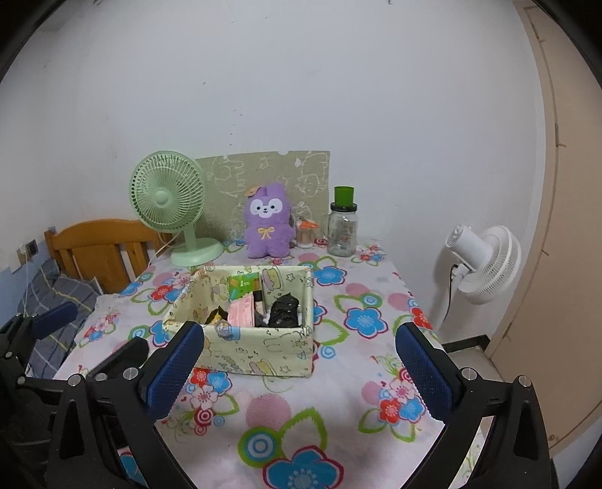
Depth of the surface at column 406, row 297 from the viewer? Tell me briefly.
It's about 454 millimetres away.

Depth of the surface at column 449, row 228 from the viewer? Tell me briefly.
It's about 739 millimetres away.

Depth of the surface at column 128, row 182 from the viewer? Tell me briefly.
It's about 662 millimetres away.

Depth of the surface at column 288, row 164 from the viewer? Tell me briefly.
It's about 663 millimetres away.

